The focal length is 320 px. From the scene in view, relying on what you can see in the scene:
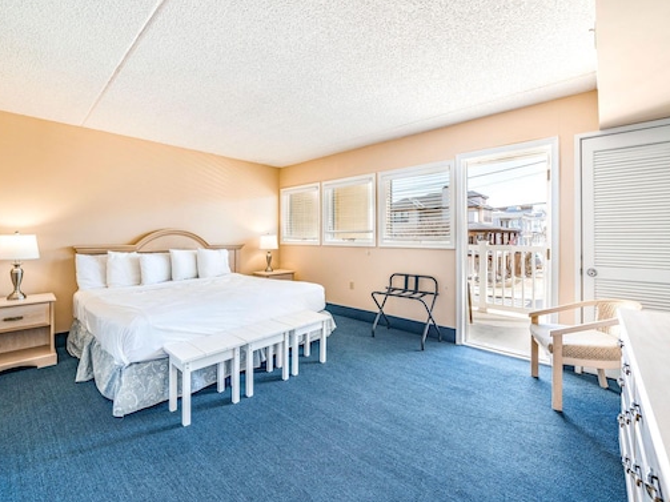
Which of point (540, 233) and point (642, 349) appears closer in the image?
point (642, 349)

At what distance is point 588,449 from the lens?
1.99 metres

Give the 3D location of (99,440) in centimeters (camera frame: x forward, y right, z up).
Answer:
(195, -150, -120)

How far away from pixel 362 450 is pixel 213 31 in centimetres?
286

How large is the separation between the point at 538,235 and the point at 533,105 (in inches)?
109

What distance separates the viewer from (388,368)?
3.16 meters

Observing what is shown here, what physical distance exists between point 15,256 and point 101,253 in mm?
973

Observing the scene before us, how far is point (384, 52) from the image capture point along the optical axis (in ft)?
7.85

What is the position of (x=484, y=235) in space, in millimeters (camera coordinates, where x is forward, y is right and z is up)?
(6069, 2766, 298)

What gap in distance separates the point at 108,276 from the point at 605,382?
503 cm

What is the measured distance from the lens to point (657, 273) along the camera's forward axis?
2.73 metres

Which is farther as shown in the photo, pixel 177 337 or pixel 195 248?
pixel 195 248

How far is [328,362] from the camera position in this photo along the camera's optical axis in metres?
3.26

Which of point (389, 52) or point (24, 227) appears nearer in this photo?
point (389, 52)

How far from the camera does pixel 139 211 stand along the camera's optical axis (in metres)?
4.28

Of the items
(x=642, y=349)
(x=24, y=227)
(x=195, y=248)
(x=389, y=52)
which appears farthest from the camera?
(x=195, y=248)

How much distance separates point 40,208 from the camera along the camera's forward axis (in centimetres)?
353

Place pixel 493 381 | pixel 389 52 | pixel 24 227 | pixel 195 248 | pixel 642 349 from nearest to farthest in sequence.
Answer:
pixel 642 349 → pixel 389 52 → pixel 493 381 → pixel 24 227 → pixel 195 248

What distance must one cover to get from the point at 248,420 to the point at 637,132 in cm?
387

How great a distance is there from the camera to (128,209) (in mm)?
4185

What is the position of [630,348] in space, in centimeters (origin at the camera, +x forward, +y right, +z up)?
(133, 118, -39)

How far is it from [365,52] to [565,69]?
5.46ft

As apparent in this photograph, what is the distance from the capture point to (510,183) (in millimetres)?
5518
